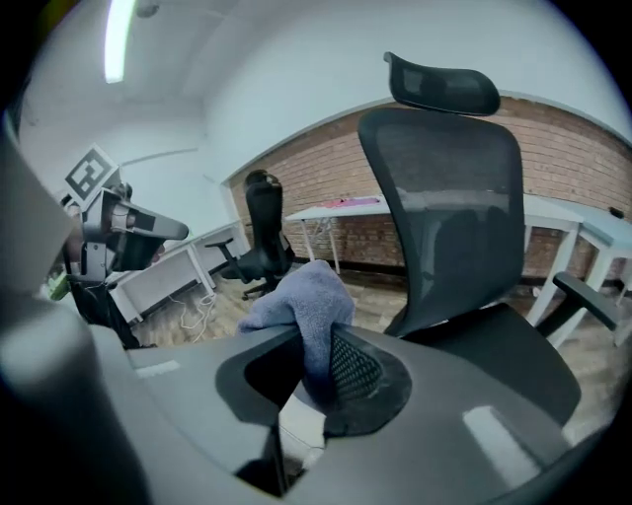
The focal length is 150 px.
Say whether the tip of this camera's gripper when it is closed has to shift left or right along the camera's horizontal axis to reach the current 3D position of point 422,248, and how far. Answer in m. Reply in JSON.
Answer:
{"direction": "right", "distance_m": 0.213}

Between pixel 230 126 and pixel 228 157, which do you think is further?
pixel 228 157

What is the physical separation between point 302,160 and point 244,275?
3.771 ft

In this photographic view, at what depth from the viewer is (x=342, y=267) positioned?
1.606 metres

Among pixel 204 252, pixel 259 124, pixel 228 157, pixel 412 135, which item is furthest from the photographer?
pixel 204 252

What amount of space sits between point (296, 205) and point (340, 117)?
93.7cm

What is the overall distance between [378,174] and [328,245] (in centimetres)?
133.3

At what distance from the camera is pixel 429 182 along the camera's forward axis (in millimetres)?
243

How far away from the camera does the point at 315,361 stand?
8.8 cm

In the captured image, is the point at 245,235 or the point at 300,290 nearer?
the point at 300,290

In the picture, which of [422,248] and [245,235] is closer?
[422,248]

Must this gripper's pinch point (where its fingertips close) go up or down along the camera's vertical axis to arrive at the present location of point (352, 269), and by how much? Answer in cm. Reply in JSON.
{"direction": "down", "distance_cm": 12.3}

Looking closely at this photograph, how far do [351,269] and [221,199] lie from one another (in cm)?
225.8

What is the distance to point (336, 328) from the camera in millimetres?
94

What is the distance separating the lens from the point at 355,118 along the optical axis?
88.7cm

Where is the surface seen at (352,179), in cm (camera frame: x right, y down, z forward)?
(26.9, -61.3, 114.5)

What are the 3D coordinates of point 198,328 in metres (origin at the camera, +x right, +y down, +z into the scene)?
(-1.134, 0.716, 1.091)

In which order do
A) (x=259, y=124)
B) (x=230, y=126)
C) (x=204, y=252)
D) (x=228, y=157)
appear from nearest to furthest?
1. (x=259, y=124)
2. (x=230, y=126)
3. (x=228, y=157)
4. (x=204, y=252)

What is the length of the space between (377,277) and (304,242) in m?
0.908

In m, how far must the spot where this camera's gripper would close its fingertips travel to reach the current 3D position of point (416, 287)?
0.276

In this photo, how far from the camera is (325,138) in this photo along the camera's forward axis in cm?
108.2

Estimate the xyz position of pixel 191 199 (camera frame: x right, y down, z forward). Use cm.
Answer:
(-188.5, -78.7, 172.8)

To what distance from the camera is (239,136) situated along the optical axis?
1.365 meters

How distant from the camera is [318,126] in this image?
1.041 metres

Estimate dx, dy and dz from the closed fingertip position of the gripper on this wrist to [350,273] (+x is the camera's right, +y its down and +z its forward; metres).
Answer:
(0.319, 0.157, 1.388)

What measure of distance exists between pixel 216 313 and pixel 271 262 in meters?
0.927

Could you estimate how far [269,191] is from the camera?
3.021 ft
